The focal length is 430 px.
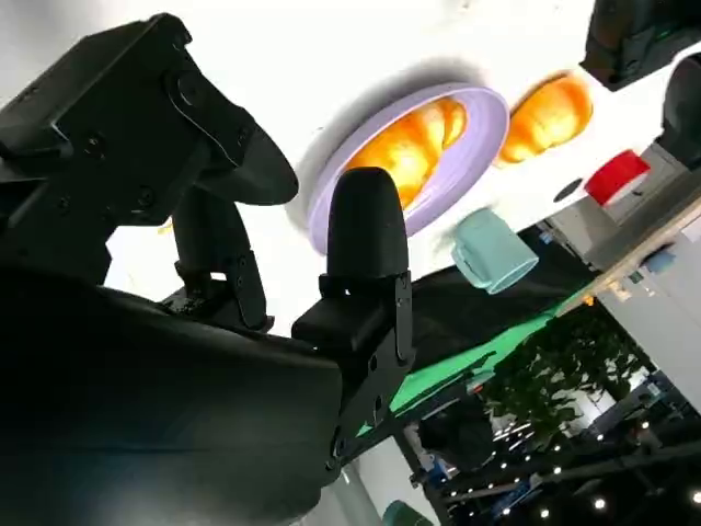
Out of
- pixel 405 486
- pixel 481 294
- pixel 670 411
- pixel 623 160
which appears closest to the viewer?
pixel 623 160

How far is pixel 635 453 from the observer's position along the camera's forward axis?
11.925 feet

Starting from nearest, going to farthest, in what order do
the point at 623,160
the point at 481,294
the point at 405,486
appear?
the point at 623,160 < the point at 481,294 < the point at 405,486

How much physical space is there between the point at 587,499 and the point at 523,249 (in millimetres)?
4337

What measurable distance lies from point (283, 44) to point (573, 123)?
292 millimetres

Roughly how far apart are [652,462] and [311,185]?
14.692ft

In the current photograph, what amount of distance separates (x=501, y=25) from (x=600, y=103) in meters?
0.273

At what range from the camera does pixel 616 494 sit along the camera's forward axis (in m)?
3.690

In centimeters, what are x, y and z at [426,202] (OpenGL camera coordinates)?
(7.6, 6.6, -43.2)

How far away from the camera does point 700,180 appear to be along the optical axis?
1.784 meters

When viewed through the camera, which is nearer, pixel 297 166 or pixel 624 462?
pixel 297 166

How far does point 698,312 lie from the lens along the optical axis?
2.165 m

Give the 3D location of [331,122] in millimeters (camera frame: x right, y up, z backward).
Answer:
(-13, 94, -277)

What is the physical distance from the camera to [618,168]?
69.6 cm

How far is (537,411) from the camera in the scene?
3534 mm

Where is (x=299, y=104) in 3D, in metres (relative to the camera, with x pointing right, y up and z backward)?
(-0.030, 0.096, -0.251)

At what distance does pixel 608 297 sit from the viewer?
2.616 m

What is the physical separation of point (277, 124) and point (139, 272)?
5.82 inches

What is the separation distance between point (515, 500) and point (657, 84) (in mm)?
4581

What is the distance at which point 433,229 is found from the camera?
0.533m

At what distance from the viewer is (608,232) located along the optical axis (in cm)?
207.8

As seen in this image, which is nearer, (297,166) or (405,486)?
(297,166)

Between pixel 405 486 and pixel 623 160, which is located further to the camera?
pixel 405 486
